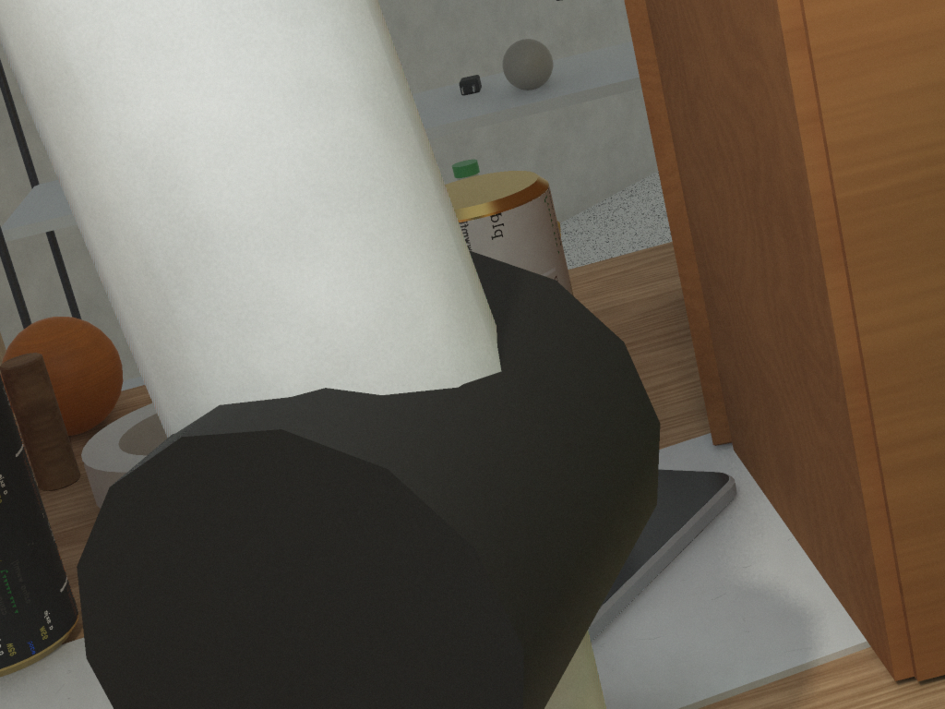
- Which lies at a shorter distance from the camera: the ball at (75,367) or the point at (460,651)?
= point at (460,651)
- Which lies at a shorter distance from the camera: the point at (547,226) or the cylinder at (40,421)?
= point at (547,226)
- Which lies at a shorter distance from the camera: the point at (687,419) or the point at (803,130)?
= point at (803,130)
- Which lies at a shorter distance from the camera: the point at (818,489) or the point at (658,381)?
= point at (818,489)
